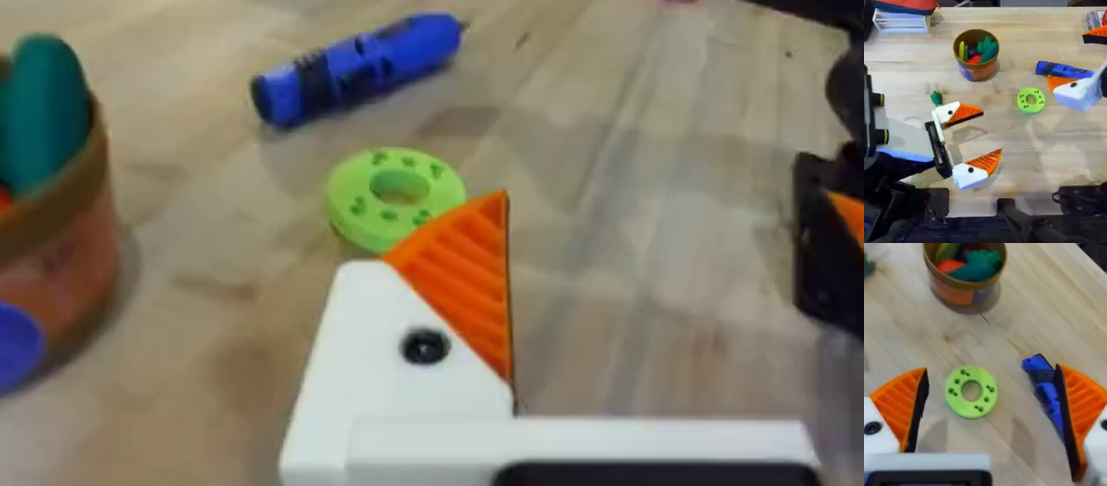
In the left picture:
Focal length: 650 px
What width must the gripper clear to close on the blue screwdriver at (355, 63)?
4.9 centimetres.
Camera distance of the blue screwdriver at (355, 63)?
50.3 centimetres.
